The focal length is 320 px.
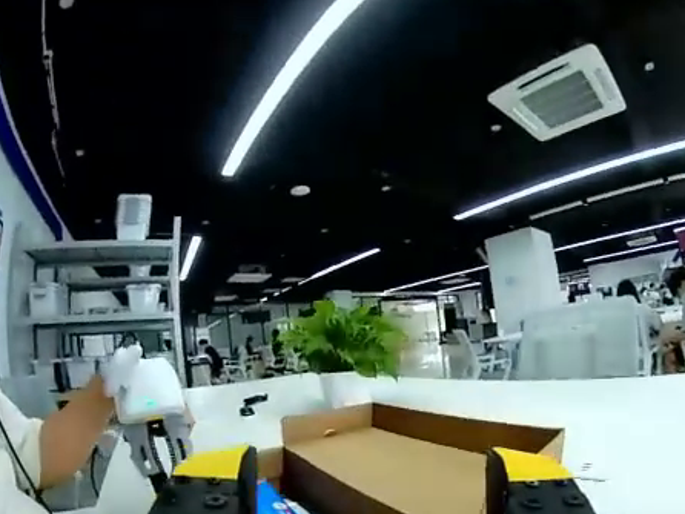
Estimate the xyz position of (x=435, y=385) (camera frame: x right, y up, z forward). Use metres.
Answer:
(0.342, -0.468, 1.087)

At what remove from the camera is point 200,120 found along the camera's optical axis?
235.1 cm

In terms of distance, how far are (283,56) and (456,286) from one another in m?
4.529

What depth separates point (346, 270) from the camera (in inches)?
231.22

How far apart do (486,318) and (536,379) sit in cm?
439.0

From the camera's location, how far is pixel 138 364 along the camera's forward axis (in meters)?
0.259

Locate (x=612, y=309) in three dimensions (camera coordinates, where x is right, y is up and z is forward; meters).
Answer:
(0.881, -0.132, 0.782)

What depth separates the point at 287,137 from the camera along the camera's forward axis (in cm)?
277.0

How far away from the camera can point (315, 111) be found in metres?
2.483

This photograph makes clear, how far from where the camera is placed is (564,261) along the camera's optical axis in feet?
15.856

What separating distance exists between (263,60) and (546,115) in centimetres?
220.4

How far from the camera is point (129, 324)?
216.7cm

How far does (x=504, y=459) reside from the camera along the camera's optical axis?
0.080 meters

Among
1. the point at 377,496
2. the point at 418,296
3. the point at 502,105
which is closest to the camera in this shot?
the point at 377,496

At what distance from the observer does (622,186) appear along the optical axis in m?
3.222

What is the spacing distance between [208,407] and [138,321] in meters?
1.546

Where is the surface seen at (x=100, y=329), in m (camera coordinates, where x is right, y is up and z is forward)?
(-2.095, -0.520, 2.168)

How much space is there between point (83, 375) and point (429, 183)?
13.004ft

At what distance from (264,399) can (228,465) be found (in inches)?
45.83

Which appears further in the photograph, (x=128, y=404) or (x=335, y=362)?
(x=335, y=362)

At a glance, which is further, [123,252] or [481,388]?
[123,252]

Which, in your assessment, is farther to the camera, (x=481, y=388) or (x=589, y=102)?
(x=589, y=102)

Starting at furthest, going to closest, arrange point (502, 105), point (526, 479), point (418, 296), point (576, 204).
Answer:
point (418, 296), point (576, 204), point (502, 105), point (526, 479)
